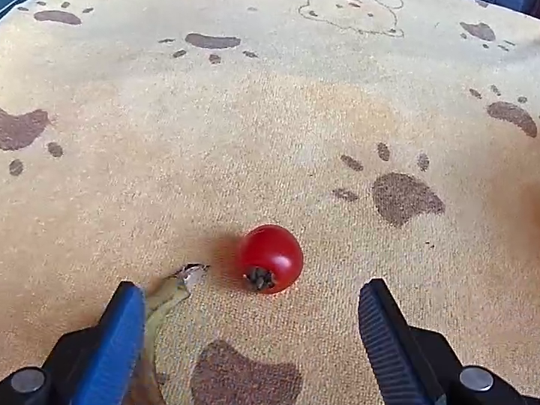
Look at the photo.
object width the cherry tomato: 26 millimetres
